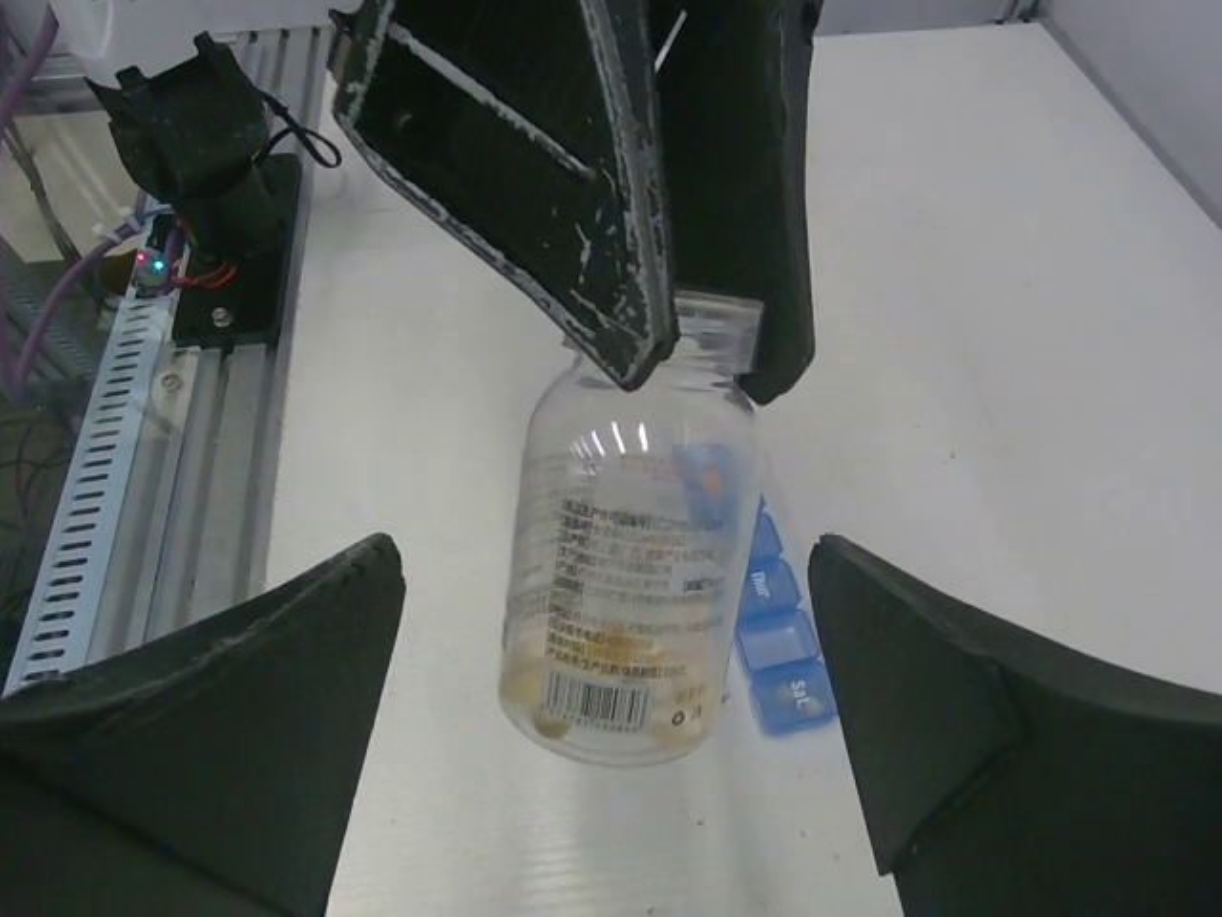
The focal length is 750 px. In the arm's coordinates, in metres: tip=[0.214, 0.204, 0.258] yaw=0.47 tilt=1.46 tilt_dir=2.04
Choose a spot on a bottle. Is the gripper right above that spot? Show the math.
Bottle: at (638, 497)
Where the gripper would land: (606, 551)
Gap right in the image ≈ 0.005 m
Gap up in the image ≈ 0.004 m
Image right, in the arm's axes = (cos(yaw), sin(yaw)) = (cos(0.47), sin(0.47)) = (0.892, 0.453)
Image up, in the arm's axes = (-sin(yaw), cos(yaw)) = (-0.453, 0.892)
Move = gap right × image right + gap up × image up = 0.005 × (0.892, 0.453) + 0.004 × (-0.453, 0.892) = (0.003, 0.006) m
Target = tip + move = (0.214, 0.204) + (0.003, 0.006) = (0.217, 0.210) m
Length of the move = √(0.003² + 0.006²) = 0.007 m
Lined up (within 0.02 m)? 0.007 < 0.02, so yes
